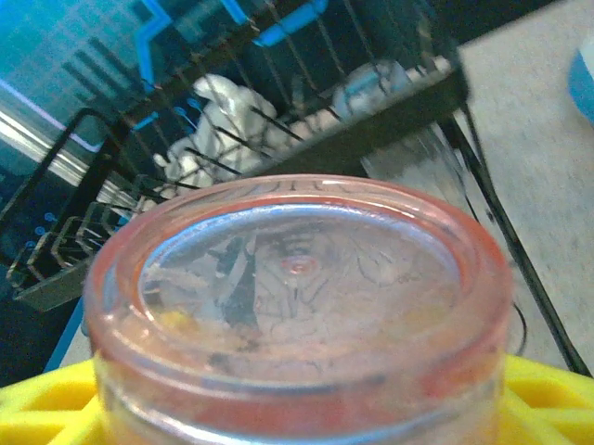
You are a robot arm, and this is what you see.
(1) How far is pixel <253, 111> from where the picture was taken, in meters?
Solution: 0.571 m
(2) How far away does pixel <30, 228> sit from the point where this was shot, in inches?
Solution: 29.0 in
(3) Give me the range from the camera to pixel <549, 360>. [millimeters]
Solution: 259 mm
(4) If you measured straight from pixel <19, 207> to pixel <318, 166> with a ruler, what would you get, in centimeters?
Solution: 21.7 cm
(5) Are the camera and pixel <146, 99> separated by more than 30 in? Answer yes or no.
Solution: no
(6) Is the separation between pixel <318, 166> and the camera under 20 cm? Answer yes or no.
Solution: yes
